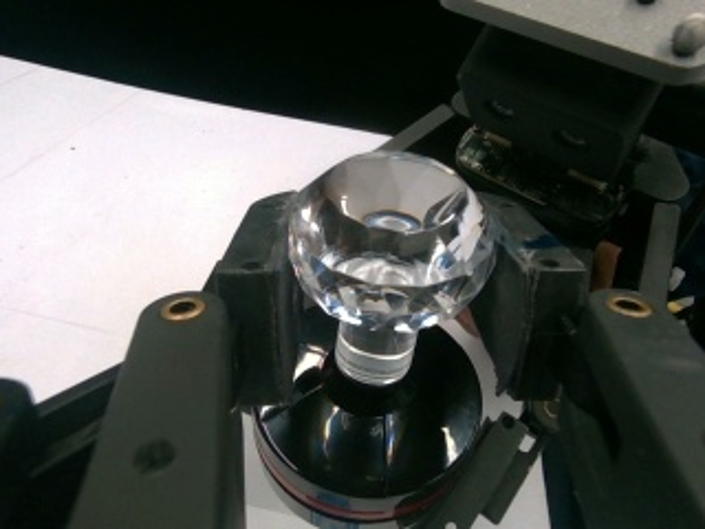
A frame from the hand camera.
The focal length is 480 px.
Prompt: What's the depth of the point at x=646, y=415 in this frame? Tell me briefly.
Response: From the viewpoint of this photo, the point at x=646, y=415 is 2.0 in away.

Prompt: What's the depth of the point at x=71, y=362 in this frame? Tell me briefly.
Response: From the viewpoint of this photo, the point at x=71, y=362 is 8.6 in away.

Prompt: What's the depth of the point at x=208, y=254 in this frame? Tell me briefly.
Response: From the viewpoint of this photo, the point at x=208, y=254 is 11.3 in away.

